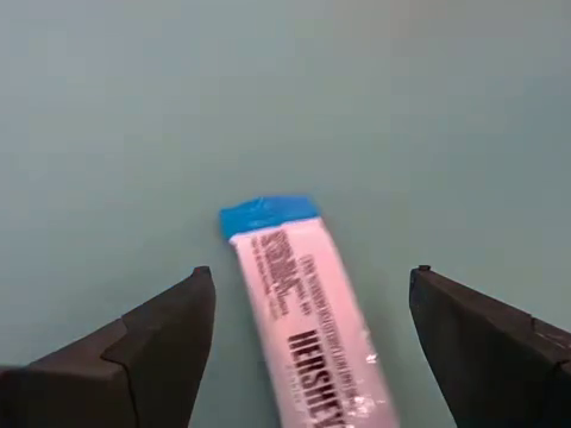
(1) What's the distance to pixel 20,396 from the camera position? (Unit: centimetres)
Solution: 3.8
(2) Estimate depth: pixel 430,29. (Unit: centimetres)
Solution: 18.4
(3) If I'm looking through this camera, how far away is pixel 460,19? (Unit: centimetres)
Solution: 19.1
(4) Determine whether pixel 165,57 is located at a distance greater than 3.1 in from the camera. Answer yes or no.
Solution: yes
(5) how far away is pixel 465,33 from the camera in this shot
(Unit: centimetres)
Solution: 18.6
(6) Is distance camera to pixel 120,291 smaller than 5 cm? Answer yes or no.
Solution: no
